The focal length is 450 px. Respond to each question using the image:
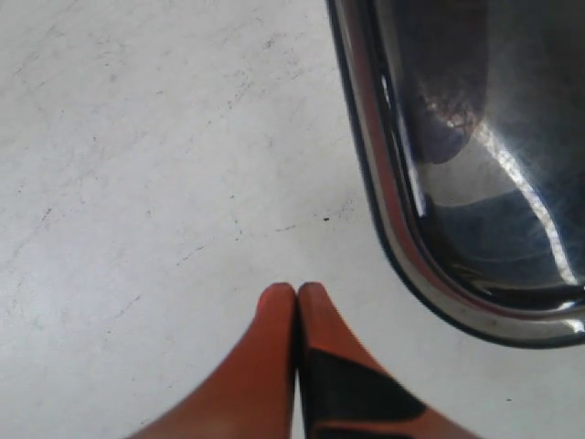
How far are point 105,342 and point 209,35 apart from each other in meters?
0.14

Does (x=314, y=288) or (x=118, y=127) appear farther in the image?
(x=118, y=127)

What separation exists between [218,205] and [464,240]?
10.7cm

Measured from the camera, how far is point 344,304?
19.8cm

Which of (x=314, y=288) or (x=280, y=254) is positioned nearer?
(x=314, y=288)

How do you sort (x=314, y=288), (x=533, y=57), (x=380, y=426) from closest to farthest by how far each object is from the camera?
(x=380, y=426)
(x=314, y=288)
(x=533, y=57)

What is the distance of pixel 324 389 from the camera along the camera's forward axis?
71 mm

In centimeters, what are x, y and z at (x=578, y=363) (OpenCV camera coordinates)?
(12.4, 7.1, 19.6)

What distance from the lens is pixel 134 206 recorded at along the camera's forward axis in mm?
197

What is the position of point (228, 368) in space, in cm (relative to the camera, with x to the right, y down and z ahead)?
(-1.1, 2.9, 7.8)

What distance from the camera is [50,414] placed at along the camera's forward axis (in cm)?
20.6

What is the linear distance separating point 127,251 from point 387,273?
11.4 cm

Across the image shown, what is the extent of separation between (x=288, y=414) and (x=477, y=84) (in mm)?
165

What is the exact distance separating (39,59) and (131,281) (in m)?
0.10

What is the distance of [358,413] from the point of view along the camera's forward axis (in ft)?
0.21

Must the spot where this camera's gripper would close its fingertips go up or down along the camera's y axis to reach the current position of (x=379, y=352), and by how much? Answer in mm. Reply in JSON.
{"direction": "down", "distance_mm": 35}

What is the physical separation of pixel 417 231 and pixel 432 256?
1.2cm

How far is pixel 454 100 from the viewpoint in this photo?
188 millimetres

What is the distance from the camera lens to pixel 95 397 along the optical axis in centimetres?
20.4

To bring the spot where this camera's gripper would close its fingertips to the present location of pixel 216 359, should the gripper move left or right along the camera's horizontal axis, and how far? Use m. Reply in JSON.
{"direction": "left", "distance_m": 0.035}

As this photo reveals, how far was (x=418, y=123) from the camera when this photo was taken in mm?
189

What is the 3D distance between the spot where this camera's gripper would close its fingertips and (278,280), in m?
0.08

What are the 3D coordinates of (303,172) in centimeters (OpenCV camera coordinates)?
(0.6, -1.2, 19.4)

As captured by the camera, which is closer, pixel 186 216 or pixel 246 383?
pixel 246 383

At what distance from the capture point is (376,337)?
198mm

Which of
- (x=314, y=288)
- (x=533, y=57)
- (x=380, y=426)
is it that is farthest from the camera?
(x=533, y=57)

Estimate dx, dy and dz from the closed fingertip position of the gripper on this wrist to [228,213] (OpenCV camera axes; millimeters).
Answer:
(-29, -26, 77)
